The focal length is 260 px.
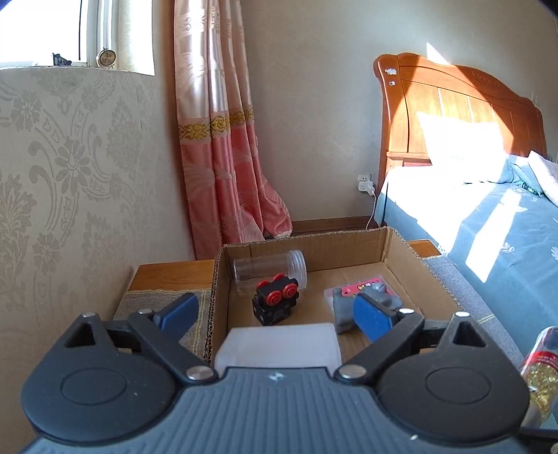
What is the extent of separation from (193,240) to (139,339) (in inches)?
34.14

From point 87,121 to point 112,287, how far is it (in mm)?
259

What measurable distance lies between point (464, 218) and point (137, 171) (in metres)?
0.990

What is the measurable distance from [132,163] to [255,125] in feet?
3.001

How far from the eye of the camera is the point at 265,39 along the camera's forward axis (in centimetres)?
102.8

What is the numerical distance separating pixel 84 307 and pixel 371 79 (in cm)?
151.4

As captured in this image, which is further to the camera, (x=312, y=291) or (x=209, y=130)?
(x=209, y=130)

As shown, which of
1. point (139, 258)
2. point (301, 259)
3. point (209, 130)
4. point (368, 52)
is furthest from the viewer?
point (368, 52)

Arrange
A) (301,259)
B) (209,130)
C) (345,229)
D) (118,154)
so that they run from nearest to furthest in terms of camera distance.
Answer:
(301,259), (118,154), (209,130), (345,229)

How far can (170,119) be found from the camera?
67.6cm

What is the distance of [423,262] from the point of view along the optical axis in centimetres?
28.5

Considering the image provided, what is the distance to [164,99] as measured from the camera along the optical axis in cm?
60.8

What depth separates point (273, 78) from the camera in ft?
3.732

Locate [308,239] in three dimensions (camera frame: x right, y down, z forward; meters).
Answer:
(0.044, 0.007, 0.358)

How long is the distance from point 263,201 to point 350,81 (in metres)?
0.808

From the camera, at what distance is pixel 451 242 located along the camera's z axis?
30.37 inches

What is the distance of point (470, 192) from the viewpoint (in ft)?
3.056

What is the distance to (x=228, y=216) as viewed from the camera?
86.9 centimetres

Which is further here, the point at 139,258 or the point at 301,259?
the point at 139,258

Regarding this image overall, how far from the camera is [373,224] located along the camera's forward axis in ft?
4.496

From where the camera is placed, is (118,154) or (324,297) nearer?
(324,297)

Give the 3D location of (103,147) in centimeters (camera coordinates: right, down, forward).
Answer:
(-27.7, -13.9, 33.4)

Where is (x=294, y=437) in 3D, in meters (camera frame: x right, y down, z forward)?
(0.004, 0.041, 0.041)
